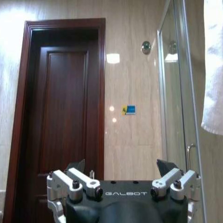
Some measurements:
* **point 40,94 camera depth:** 1.54 meters
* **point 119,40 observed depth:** 1.50 meters
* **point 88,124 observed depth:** 1.46 meters
